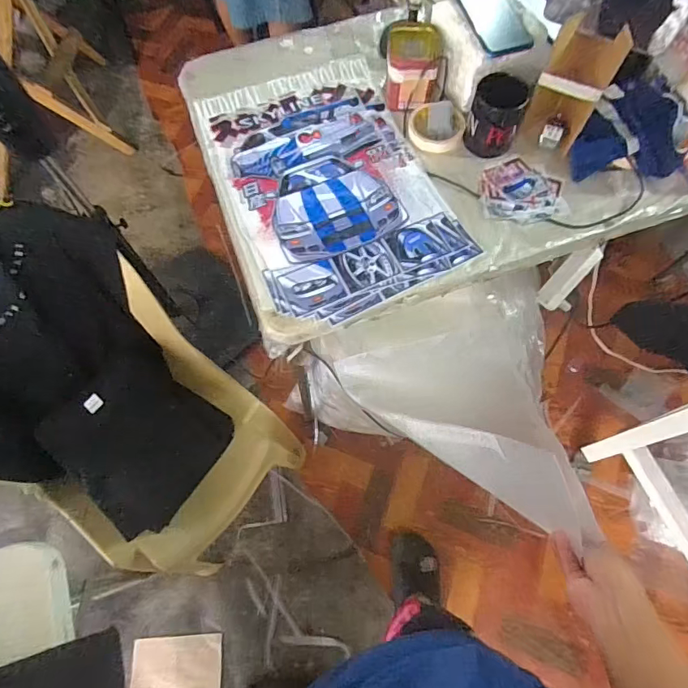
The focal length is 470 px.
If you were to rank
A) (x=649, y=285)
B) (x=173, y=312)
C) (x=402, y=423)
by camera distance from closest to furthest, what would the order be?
1. (x=402, y=423)
2. (x=173, y=312)
3. (x=649, y=285)

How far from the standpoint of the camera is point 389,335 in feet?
3.909

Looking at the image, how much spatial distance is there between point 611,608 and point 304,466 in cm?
100.6

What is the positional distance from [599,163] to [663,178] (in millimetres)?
112

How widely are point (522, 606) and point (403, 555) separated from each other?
1.142 feet

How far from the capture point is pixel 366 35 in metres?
0.939

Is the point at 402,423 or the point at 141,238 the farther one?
the point at 141,238

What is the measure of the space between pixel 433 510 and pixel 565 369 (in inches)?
23.51

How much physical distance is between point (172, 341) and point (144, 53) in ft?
6.068

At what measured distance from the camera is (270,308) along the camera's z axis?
27.27 inches

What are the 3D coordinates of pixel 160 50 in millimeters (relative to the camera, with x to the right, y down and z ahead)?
(-855, -1365, 2180)

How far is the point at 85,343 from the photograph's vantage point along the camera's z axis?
0.885 metres

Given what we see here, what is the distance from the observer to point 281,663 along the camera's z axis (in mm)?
1209

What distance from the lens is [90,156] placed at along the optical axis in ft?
6.387

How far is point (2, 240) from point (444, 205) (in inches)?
28.07

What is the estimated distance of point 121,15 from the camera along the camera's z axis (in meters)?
2.060

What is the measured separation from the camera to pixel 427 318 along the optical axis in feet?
3.850

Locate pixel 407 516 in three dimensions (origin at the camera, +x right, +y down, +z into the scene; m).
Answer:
(0.184, 0.499, 1.356)

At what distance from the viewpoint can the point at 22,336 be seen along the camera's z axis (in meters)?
0.826

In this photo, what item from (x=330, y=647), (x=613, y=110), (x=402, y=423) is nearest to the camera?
(x=402, y=423)

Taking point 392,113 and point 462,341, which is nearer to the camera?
point 462,341

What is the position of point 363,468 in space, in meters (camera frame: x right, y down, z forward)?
(0.059, 0.372, 1.400)
